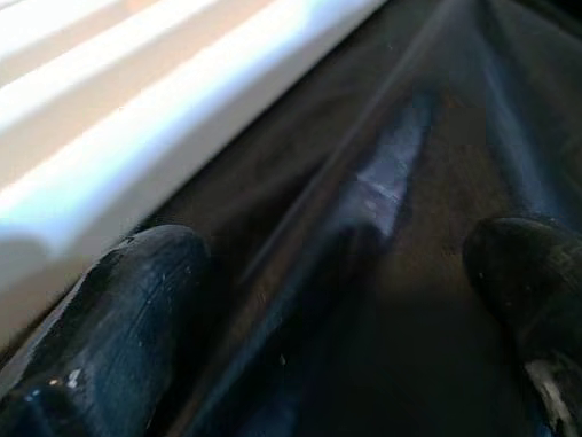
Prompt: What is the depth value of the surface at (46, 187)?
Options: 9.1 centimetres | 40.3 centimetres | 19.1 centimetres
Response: 9.1 centimetres

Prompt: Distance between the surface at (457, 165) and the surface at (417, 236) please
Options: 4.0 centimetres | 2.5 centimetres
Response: 2.5 centimetres

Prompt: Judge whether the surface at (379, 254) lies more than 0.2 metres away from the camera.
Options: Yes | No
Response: No

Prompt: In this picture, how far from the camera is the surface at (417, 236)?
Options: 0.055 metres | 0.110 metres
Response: 0.110 metres

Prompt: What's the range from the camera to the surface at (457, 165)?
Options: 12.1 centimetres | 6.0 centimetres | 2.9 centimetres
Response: 12.1 centimetres

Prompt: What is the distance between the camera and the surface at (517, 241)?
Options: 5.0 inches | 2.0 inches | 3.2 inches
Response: 3.2 inches

